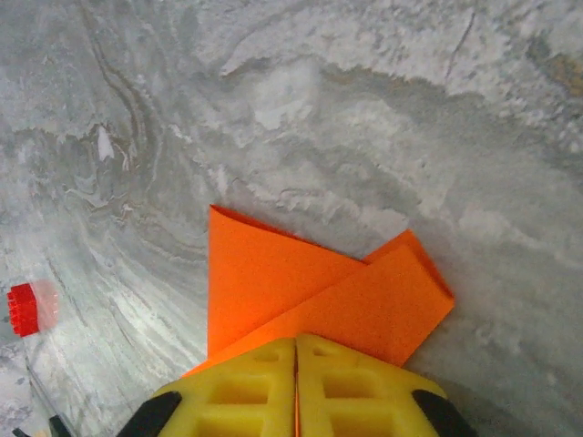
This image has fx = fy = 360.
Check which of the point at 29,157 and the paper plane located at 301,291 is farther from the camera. the point at 29,157
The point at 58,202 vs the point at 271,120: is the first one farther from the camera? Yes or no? yes
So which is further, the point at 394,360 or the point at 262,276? the point at 262,276
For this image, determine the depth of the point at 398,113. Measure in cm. 7.1 cm
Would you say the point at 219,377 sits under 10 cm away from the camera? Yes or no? yes
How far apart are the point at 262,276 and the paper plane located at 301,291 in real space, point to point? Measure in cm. 1.5 cm
